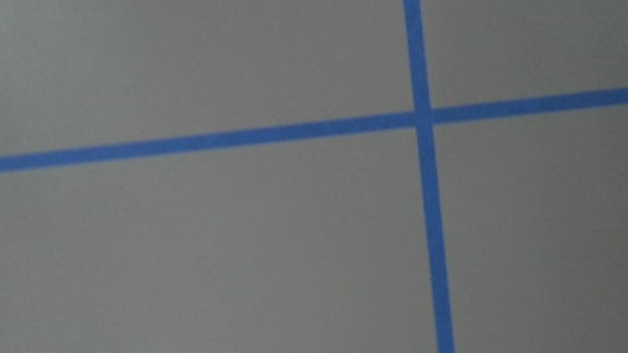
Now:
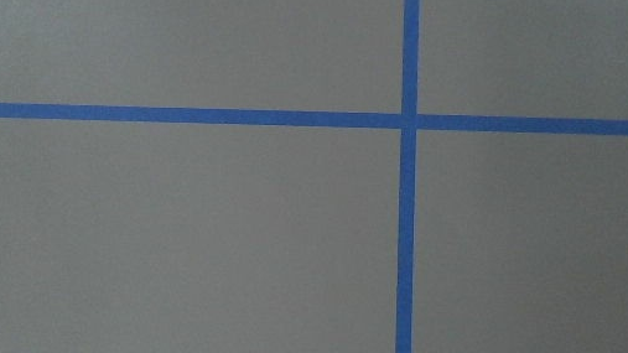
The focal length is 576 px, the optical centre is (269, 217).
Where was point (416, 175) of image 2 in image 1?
[439, 174]
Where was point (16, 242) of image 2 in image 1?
[26, 303]
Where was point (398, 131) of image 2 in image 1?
[413, 130]
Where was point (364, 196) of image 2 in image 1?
[387, 204]
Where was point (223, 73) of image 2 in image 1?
[218, 94]
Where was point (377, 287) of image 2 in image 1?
[413, 300]
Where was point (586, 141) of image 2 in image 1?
[617, 113]
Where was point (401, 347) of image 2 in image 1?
out of view
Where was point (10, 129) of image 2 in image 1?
[1, 185]
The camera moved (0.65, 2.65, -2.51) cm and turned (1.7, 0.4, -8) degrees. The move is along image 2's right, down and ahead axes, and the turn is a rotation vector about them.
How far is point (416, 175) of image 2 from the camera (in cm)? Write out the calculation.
In image 1: (439, 174)
Lens distortion: small
Corrected for the turn = (439, 174) rotated by (-1.7, -0.4, 8) degrees = (438, 215)
Disparity in y = 215 - 175 = 40 px
Pixels from centre = 215 - 217 = -2 px
Depth = (focal length * move down - pixels from centre * move ahead) / disparity = (576 * 2.65 - (-2) * (-2.51)) / 40 = (1526.4 - 5.02) / 40 = 1521.38 / 40 = 38.0 cm
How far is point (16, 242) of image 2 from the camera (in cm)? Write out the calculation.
In image 1: (26, 303)
Lens distortion: small
Corrected for the turn = (26, 303) rotated by (-1.7, -0.4, 8) degrees = (9, 286)
Disparity in y = 286 - 242 = 44 px
Pixels from centre = 286 - 217 = 69 px
Depth = (focal length * move down - pixels from centre * move ahead) / disparity = (576 * 2.65 - 69 * (-2.51)) / 44 = (1526.4 - (-173.19)) / 44 = 1699.59 / 44 = 38.6 cm
